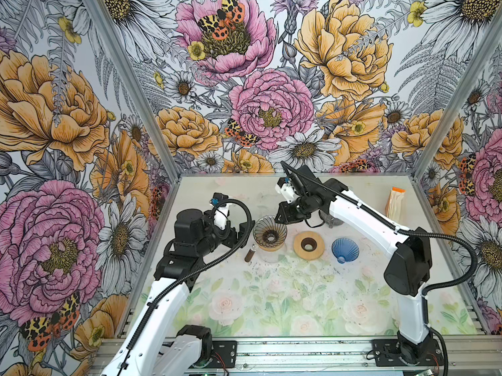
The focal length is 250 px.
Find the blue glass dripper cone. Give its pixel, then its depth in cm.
(344, 250), 93.9 cm
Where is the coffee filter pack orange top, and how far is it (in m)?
(394, 205), 1.015 m
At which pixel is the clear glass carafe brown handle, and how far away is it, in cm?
(275, 255), 96.2 cm
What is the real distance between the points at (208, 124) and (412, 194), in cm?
96.4
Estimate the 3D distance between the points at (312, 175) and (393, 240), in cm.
26.8
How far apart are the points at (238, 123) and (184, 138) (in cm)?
26.1
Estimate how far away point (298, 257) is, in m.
0.951
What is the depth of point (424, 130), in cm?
109.0
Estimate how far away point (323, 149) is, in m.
1.174
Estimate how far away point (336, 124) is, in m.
1.071
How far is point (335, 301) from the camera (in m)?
0.858
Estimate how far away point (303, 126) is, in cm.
107.7
